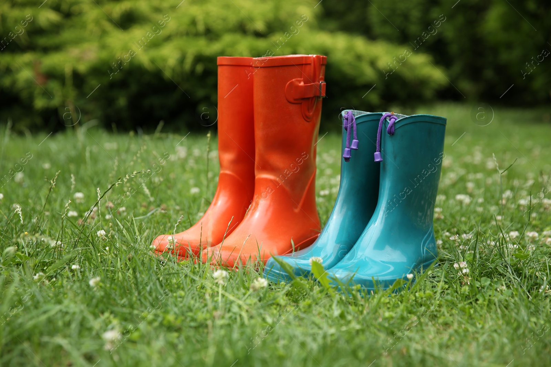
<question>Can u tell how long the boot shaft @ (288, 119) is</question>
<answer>Around 23.6 centimeters</answer>
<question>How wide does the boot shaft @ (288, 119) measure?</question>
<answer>Around 10.6 centimeters</answer>
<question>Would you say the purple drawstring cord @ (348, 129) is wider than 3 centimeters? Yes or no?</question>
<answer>No</answer>
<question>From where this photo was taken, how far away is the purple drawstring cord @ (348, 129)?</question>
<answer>Around 102.8 centimeters</answer>
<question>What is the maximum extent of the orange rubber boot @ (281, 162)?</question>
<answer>Around 35.1 centimeters</answer>
